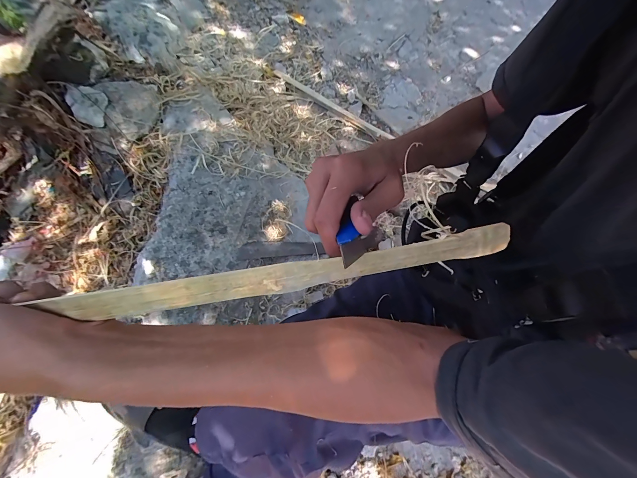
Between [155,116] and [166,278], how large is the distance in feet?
1.956

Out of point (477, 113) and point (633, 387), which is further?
point (477, 113)

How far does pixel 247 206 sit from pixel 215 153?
0.196 meters

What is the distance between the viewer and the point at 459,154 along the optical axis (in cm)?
37.0

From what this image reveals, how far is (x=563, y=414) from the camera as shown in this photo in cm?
15.6

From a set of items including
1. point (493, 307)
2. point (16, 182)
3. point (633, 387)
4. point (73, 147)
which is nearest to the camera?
point (633, 387)

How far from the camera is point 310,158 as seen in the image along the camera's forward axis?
0.978 metres

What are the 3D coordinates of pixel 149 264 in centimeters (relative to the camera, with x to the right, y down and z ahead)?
(-42.7, 6.6, 71.0)

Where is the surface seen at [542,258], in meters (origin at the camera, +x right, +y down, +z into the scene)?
(0.286, 0.025, 0.358)

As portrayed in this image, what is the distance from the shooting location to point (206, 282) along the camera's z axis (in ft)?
0.635

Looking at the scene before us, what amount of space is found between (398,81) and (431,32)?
463 millimetres

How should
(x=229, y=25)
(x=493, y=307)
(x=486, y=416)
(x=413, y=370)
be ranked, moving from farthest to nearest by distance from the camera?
(x=229, y=25) → (x=493, y=307) → (x=413, y=370) → (x=486, y=416)

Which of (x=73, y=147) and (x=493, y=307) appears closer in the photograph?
(x=493, y=307)

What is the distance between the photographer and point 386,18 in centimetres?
144.0

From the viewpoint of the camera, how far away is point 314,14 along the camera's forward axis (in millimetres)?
1405

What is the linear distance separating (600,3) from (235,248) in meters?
0.744

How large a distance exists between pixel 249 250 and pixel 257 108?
0.552 metres

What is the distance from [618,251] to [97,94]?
1203mm

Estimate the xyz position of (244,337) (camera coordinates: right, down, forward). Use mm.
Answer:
(-57, 76, 215)

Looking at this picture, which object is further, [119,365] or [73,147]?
[73,147]

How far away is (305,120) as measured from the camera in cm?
105.4

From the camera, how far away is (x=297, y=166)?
94.7 cm

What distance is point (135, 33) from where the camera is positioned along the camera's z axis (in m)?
1.025
